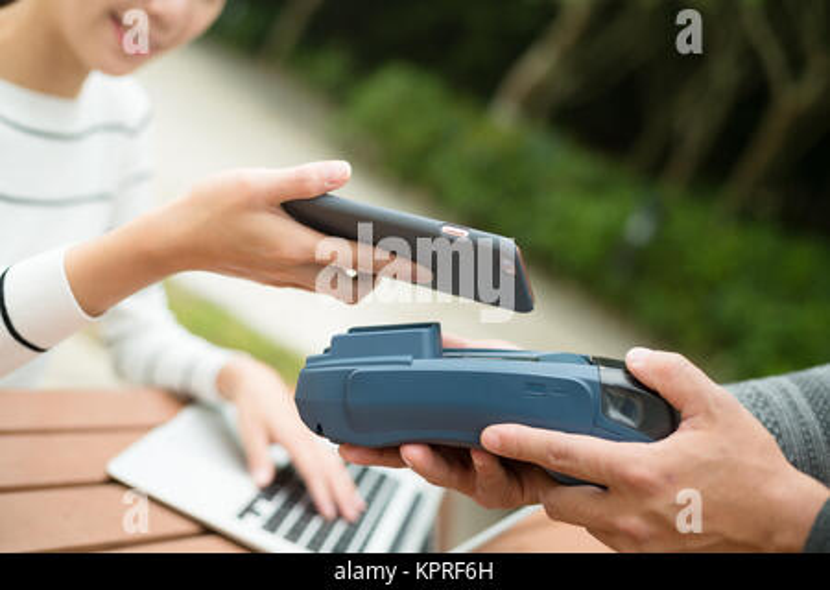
the blue-gray plastic casing at [465, 393] to the laptop at [281, 507] dist: 21 centimetres
less depth (the black smartphone vs the laptop): the black smartphone
the blue-gray plastic casing z-depth: 61 centimetres
measured depth of the point at [425, 340]: 64 centimetres
